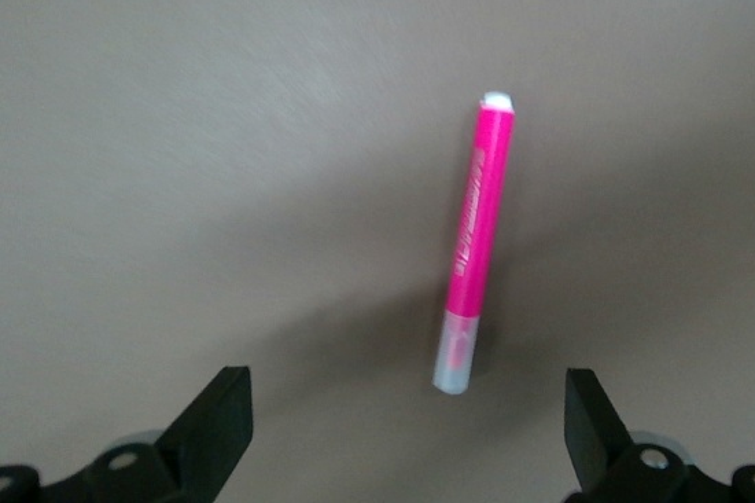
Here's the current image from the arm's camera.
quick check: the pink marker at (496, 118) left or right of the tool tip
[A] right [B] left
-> A
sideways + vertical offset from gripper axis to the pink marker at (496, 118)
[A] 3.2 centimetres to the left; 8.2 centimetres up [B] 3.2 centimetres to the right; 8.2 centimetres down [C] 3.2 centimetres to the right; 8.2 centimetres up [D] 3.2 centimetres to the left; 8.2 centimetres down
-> C
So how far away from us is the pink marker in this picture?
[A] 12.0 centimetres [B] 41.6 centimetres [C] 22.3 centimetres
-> C
